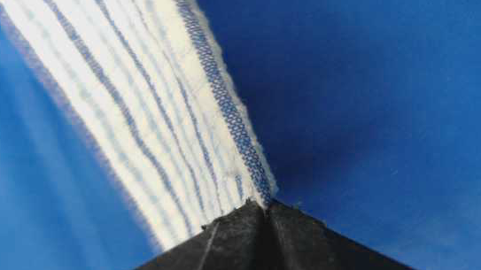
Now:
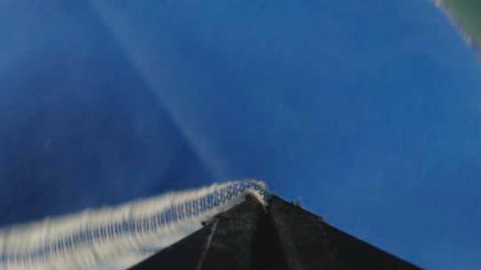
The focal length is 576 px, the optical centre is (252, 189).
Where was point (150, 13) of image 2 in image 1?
out of view
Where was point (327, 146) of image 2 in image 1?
out of view
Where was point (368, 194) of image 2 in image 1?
out of view
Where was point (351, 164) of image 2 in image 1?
out of view
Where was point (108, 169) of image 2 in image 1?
out of view
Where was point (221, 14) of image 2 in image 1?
out of view
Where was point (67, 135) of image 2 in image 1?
out of view
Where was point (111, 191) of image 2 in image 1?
out of view
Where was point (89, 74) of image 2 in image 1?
out of view
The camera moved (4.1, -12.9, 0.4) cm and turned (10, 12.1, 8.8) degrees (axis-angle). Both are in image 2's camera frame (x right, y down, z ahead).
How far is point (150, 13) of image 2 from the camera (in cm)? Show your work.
In image 1: out of view, so can't triangulate
Depth ~ 32.6 cm
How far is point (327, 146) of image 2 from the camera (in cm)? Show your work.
In image 1: out of view, so can't triangulate
Depth ~ 31.9 cm
